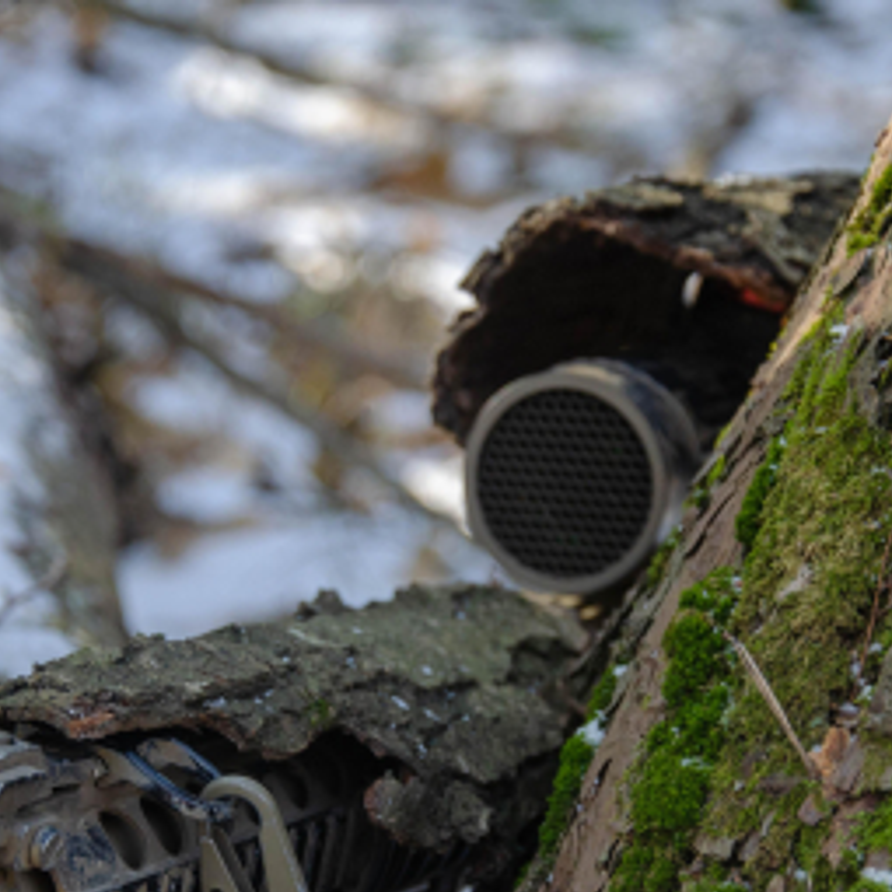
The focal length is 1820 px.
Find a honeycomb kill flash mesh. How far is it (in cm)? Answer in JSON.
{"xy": [564, 484], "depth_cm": 52.0}
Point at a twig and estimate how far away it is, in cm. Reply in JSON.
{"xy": [260, 390], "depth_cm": 87.8}
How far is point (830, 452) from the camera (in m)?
0.363
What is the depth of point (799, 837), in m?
0.341
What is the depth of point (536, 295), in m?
0.539
